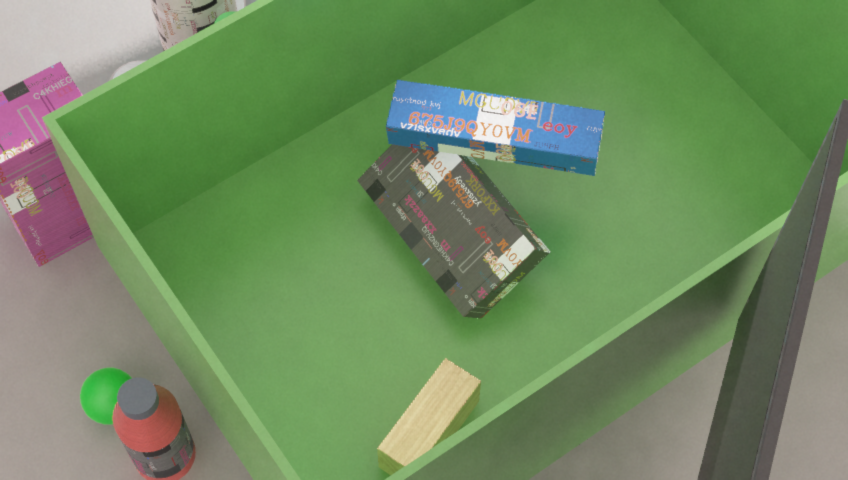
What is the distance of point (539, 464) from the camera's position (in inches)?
46.90

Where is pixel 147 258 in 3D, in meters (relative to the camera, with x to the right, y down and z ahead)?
(-0.204, 0.014, 1.059)

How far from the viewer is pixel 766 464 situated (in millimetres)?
782

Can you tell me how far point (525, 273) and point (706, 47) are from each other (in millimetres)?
324

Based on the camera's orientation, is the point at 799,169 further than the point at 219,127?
Yes

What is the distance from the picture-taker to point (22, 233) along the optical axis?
124.2 centimetres

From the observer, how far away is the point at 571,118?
4.039 feet

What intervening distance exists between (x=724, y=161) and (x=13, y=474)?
0.698m

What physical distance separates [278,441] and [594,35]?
511mm

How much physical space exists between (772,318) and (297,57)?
516 mm

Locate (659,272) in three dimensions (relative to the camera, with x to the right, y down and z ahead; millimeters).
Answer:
(212, 29, 1296)

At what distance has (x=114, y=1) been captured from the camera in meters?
1.437

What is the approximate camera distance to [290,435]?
122.4 centimetres

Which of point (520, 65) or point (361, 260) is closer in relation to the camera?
point (361, 260)

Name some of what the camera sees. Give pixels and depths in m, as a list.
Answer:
- block (430, 417): 1.181 m
- box (495, 127): 1.232 m

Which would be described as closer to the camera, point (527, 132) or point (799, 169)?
point (527, 132)

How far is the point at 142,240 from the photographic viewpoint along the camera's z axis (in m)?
1.310

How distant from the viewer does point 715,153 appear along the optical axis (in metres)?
1.354
